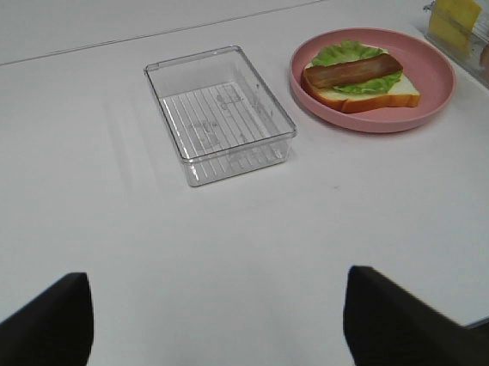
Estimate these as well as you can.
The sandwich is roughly 131 mm across.
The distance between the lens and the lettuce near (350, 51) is 596 mm.
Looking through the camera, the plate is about 577 mm away.
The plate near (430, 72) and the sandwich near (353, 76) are 115 mm apart.
